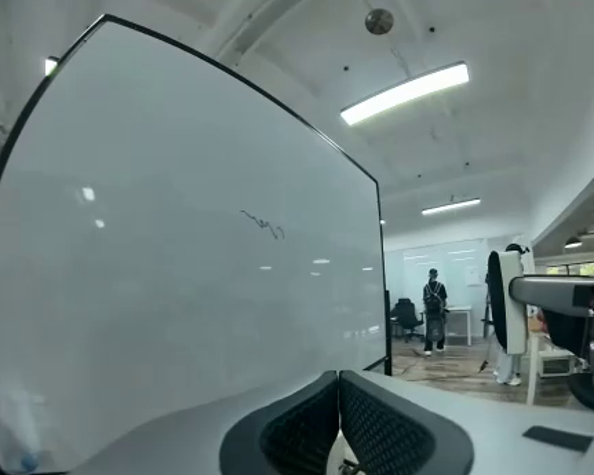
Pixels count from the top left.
what is distance between the point at (207, 271) and the point at (324, 132)
Options: 3.14 m | 6.17 m

3.14 m

How far away does the point at (287, 325) sit from the point where this was shot?
Options: 0.50 m | 0.33 m

0.50 m

Tell me if the point at (390, 215) is farther away than the point at (325, 194).
Options: No | Yes

Yes

How distant is the point at (390, 215) from the point at (287, 325)?
Options: 7.47 m | 5.17 m | 3.58 m

5.17 m

Given 0.16 m, is the point at (207, 271) nearer the camera than that?
Options: No | Yes

No

Is the gap between the camera and the point at (516, 190) smaller than 7 m?
Options: No | Yes

Yes

